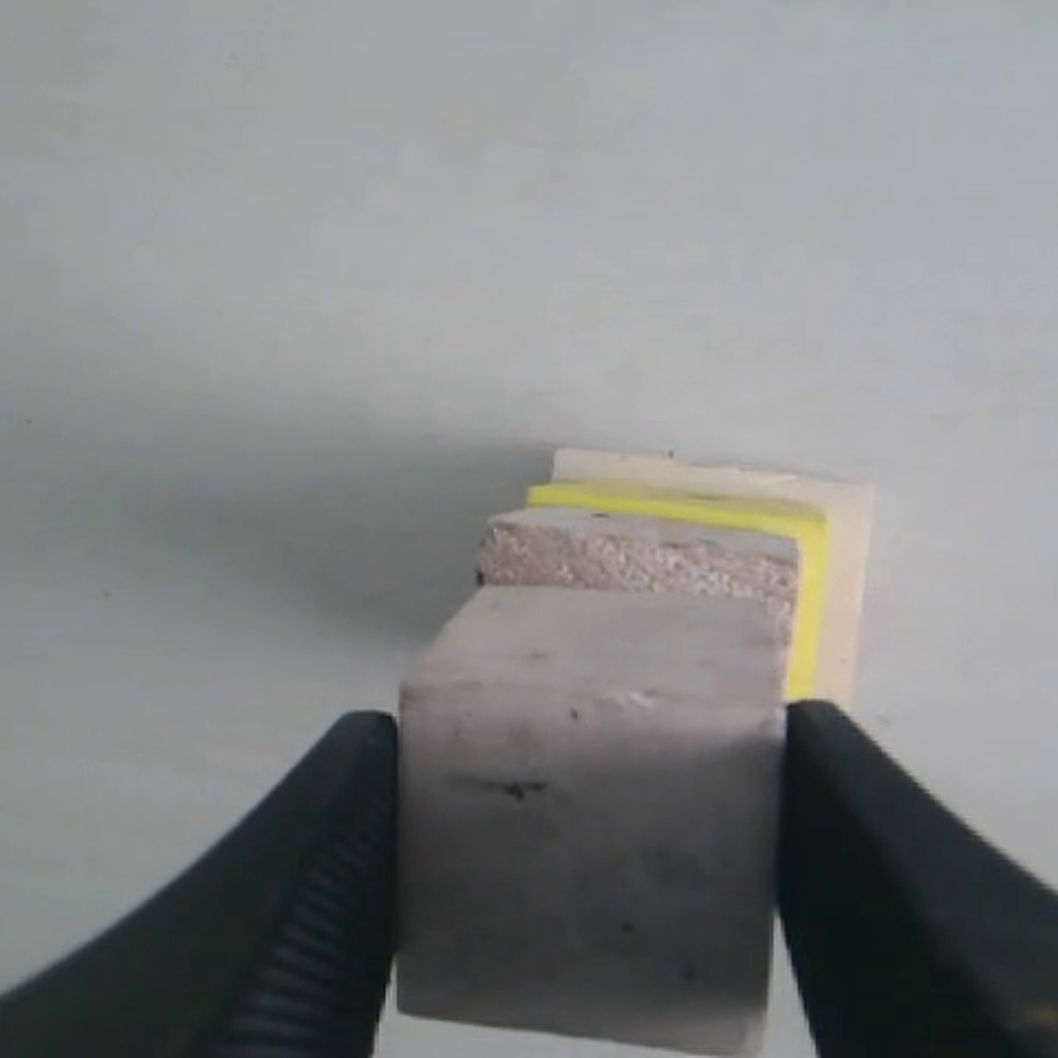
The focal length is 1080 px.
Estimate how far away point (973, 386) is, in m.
0.332
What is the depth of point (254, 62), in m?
0.385
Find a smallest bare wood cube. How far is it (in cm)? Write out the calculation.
Location: (594, 732)
Edge pixels: (402, 808), (776, 828)
Apparent span = sqrt((776 - 402)**2 + (828 - 808)**2) = 375 px
Real span ~ 3.7 cm
Depth = focal length * real span / apparent span = 1080 * 3.7 / 375 = 10.7 cm
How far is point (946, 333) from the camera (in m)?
0.333
